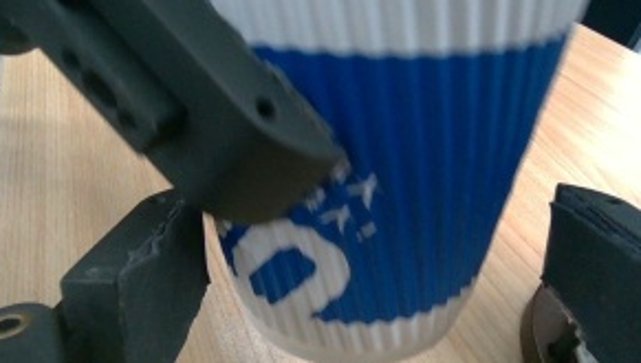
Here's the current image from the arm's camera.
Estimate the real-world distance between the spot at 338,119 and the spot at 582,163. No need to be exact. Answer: That's roughly 29 cm.
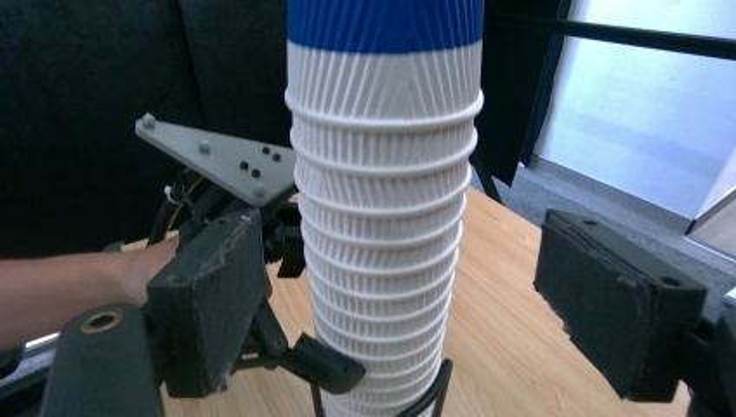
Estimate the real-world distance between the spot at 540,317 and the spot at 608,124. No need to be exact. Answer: That's roughly 154 cm.
